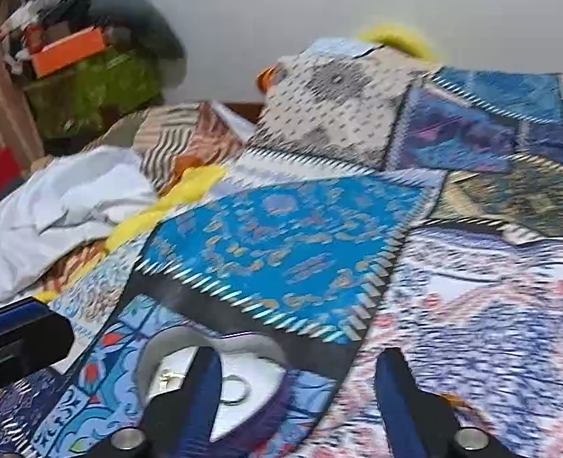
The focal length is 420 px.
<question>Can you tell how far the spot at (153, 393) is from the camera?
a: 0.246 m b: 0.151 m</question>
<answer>a</answer>
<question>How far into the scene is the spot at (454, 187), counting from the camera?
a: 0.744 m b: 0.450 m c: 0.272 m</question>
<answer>b</answer>
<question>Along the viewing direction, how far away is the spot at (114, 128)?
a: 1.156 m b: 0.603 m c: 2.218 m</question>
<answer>a</answer>
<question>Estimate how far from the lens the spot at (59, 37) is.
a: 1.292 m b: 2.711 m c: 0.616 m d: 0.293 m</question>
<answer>a</answer>
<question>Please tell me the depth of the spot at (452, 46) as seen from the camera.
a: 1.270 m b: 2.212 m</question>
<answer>a</answer>
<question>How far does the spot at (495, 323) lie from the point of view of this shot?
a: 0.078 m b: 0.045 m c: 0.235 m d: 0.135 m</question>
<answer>c</answer>
